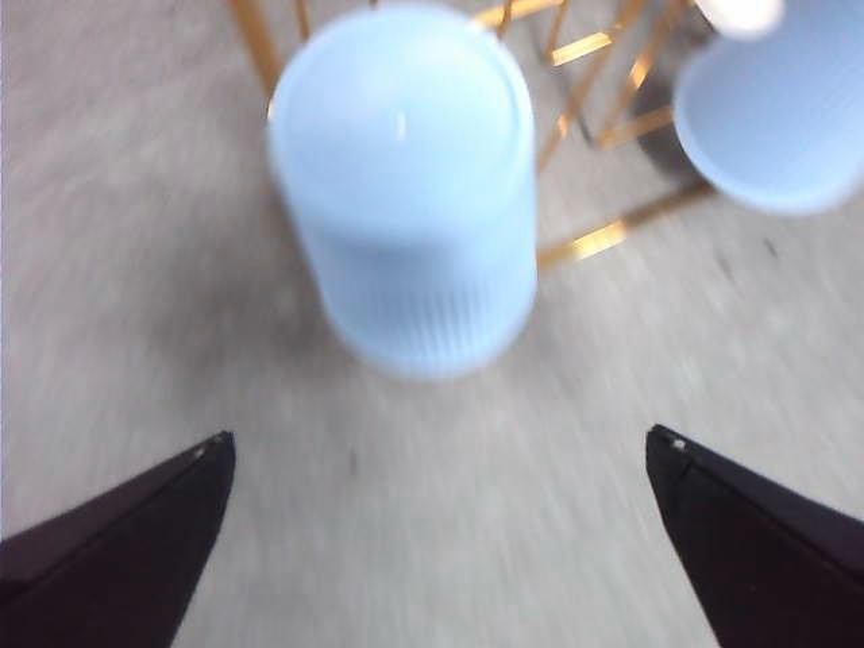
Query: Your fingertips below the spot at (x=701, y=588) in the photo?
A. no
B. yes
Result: A
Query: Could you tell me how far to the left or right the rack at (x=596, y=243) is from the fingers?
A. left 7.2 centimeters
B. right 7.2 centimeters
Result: B
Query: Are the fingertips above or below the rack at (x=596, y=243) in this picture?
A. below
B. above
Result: A
